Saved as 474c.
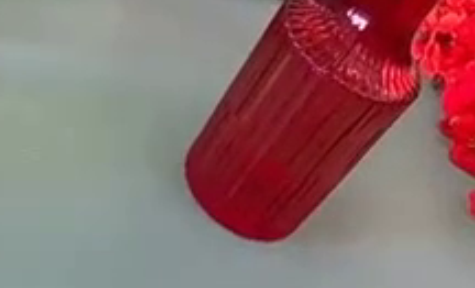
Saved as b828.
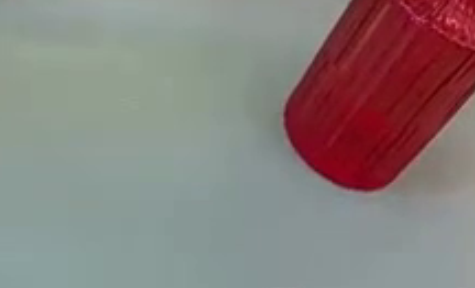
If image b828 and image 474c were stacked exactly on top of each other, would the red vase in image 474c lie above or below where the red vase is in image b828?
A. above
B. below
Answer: B. below
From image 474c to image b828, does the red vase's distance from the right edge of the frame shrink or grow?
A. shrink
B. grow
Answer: A. shrink
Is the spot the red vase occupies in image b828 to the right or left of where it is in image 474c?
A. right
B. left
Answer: A. right
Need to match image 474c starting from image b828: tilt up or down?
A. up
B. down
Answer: A. up
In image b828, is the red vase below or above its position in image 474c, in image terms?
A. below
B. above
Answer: B. above
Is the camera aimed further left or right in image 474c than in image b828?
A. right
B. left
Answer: A. right
